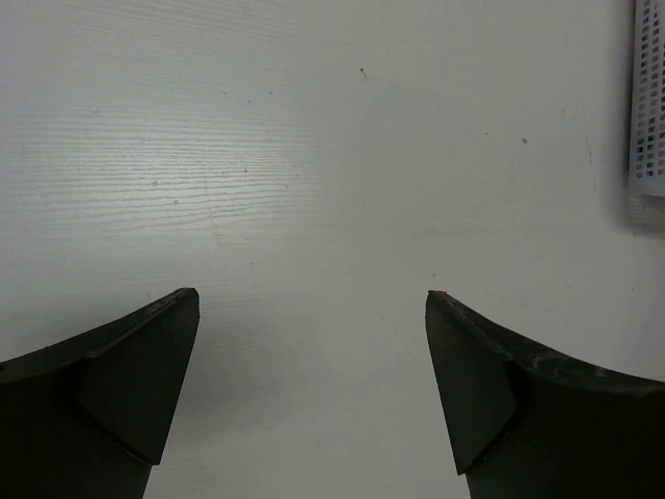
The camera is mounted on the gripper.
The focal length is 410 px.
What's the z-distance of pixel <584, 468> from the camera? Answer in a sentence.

Pixel <584, 468> is at a depth of 6 cm.

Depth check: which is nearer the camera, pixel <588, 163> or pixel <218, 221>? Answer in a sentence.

The nearer to the camera, of pixel <588, 163> and pixel <218, 221>, is pixel <218, 221>.

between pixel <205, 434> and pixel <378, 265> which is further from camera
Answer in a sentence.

For pixel <205, 434> versus pixel <378, 265>, the deeper object is pixel <378, 265>.

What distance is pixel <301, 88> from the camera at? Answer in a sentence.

The scene depth at pixel <301, 88> is 34 cm.

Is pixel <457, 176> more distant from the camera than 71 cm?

no

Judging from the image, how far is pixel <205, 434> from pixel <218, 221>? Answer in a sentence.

Pixel <205, 434> and pixel <218, 221> sit about 17 cm from each other.

